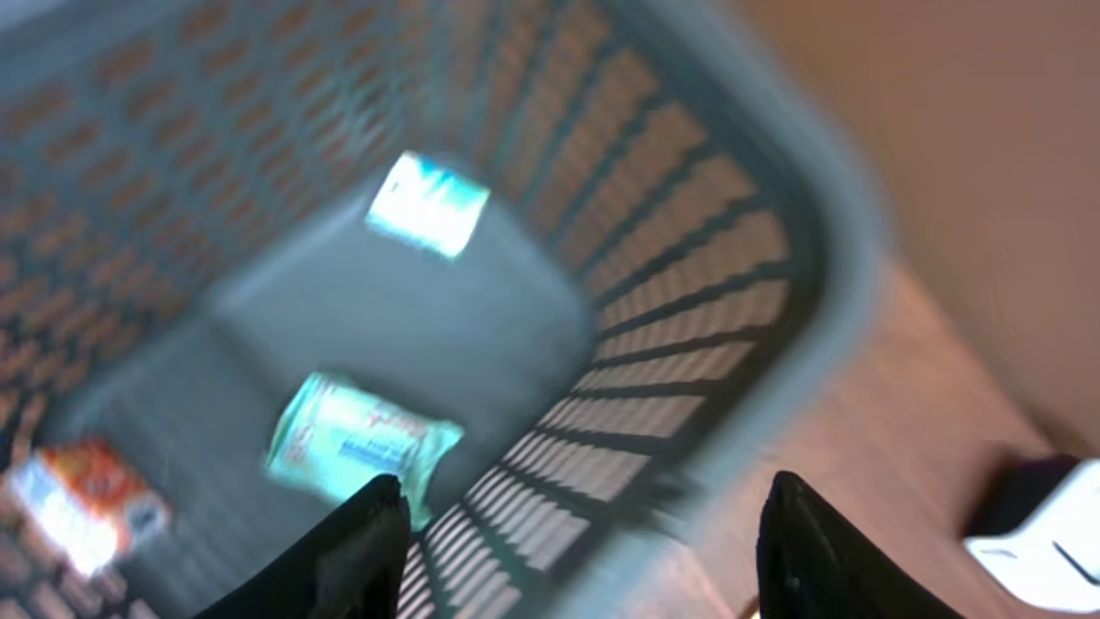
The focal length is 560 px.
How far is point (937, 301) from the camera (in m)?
0.592
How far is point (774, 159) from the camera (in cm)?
24.6
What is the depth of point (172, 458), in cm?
37.7
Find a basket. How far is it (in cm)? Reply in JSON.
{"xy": [640, 317], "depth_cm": 39.4}
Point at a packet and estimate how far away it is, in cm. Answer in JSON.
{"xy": [349, 439], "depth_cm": 38.4}
